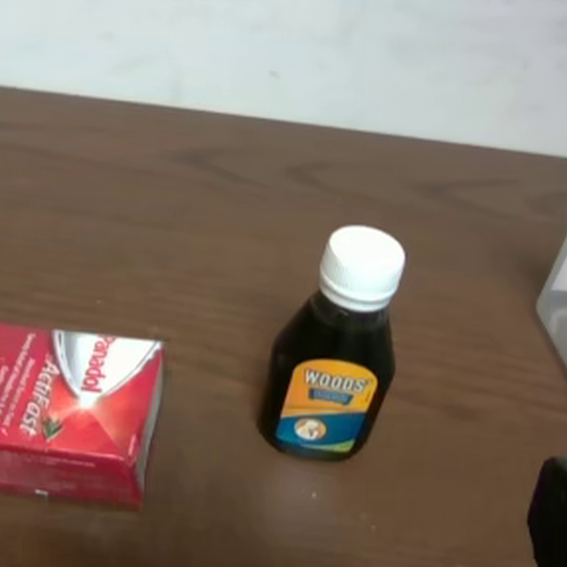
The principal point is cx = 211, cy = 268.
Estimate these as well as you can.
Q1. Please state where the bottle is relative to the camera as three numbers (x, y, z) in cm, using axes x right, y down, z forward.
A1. (4.9, 4.0, 26.2)

